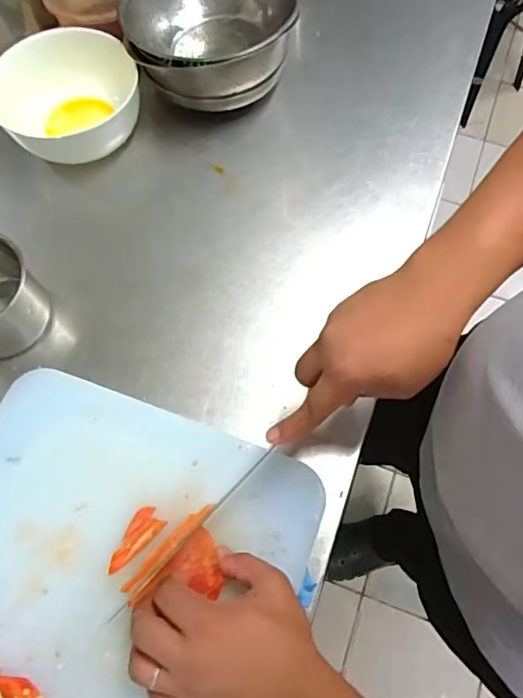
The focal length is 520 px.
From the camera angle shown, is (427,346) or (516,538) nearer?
(516,538)

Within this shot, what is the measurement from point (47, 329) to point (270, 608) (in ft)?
1.30

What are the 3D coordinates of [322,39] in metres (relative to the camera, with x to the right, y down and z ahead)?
(0.094, -0.477, 0.770)

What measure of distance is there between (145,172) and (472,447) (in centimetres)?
54.2

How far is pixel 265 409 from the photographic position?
56.9 centimetres

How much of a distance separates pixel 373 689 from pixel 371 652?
0.07 metres

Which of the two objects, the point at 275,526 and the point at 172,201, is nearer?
the point at 275,526

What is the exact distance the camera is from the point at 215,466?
52.5cm

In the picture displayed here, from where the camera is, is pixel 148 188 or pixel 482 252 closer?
pixel 482 252

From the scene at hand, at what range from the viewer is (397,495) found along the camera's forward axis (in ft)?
4.20

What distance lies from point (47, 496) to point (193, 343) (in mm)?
213

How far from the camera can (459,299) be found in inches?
14.56

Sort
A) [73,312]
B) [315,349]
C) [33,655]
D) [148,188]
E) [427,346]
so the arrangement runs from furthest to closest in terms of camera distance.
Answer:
1. [148,188]
2. [73,312]
3. [33,655]
4. [315,349]
5. [427,346]

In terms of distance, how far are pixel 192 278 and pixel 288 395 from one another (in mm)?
186

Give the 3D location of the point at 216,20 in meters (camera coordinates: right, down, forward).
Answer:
(-0.064, -0.467, 0.718)

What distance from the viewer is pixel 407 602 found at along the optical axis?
1.26 meters

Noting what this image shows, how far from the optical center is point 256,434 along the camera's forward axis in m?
0.56

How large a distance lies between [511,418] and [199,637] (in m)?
0.28

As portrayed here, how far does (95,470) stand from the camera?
1.734 feet

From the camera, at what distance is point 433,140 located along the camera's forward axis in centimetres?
69.8

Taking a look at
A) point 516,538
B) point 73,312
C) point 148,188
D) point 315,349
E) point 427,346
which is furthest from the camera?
point 148,188

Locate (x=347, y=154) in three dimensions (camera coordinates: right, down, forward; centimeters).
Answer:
(11.8, -26.8, 69.4)

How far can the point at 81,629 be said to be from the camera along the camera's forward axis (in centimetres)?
48.1
